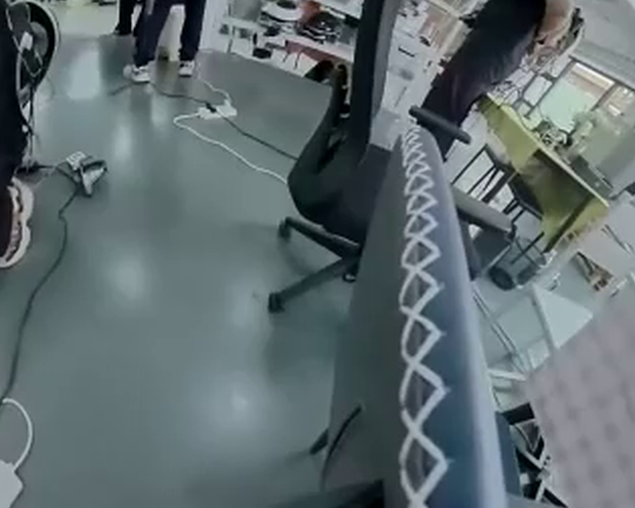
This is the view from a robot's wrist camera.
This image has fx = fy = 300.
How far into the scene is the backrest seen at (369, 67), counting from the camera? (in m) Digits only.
0.573
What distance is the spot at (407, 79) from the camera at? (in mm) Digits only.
2887
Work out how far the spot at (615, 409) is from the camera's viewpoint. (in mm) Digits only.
375
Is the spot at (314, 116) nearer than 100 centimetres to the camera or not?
No
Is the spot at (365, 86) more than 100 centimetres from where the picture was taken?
No
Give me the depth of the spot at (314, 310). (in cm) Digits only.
110.6
